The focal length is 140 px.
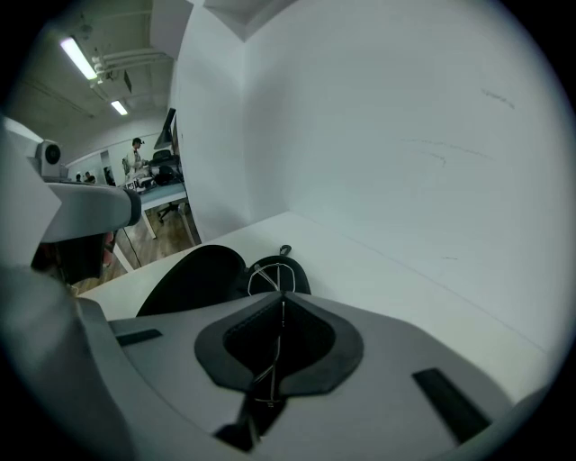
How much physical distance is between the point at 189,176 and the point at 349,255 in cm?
47.9

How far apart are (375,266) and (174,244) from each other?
1.972m

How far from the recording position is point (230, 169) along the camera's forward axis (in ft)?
1.401

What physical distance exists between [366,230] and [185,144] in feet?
1.686

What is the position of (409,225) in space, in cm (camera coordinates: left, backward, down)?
(-18.8, -16.8, -0.4)

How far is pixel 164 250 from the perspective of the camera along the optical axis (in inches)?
51.57

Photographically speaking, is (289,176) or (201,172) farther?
(201,172)

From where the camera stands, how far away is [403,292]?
0.527 feet

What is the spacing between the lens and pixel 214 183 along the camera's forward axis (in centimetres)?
41.1

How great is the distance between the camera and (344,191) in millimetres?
233

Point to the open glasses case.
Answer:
(194, 275)

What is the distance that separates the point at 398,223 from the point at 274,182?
308mm

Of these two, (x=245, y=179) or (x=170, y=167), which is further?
(x=170, y=167)

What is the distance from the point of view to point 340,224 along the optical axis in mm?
264

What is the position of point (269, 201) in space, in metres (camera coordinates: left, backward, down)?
(0.056, -0.413, -0.083)

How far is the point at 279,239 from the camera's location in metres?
0.254

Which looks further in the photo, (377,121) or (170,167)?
(170,167)

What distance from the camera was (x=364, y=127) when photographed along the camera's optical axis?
16.4 cm
